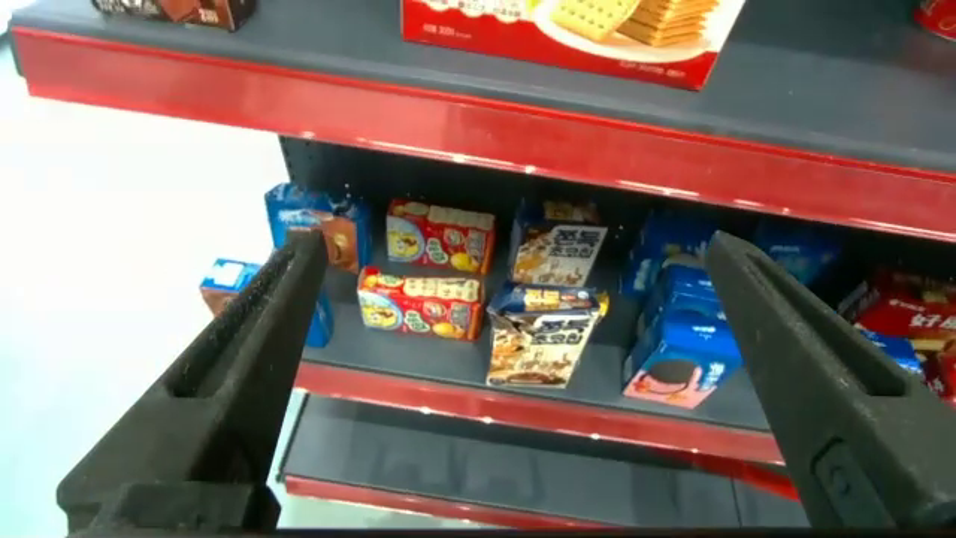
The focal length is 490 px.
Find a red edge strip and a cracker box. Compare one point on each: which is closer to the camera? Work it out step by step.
Red edge strip: at (300, 486), depth ≈ 82.3 cm
Cracker box: at (643, 39), depth ≈ 27.7 cm
Comparison: 27.7 < 82.3
Answer: cracker box
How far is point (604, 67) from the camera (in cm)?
29.1
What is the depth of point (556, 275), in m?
0.63
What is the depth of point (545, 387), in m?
0.58
